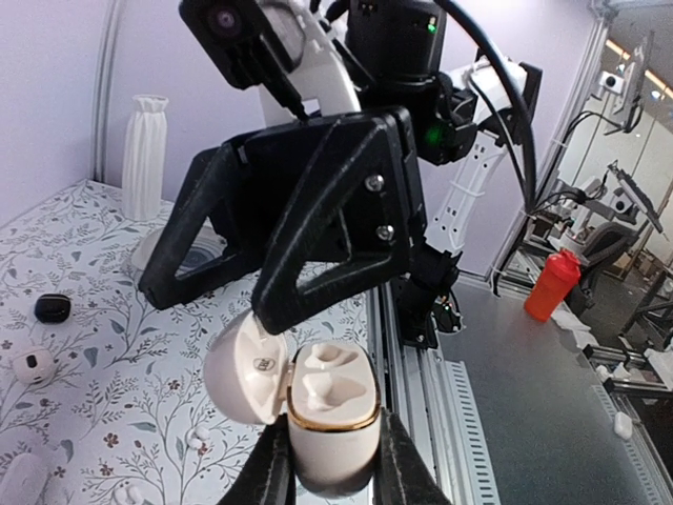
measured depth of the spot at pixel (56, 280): 17in
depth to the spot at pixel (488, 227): 31in
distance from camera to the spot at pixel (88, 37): 22in
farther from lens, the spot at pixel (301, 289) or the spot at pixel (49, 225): the spot at pixel (49, 225)
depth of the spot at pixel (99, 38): 23in
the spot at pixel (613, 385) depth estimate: 22in
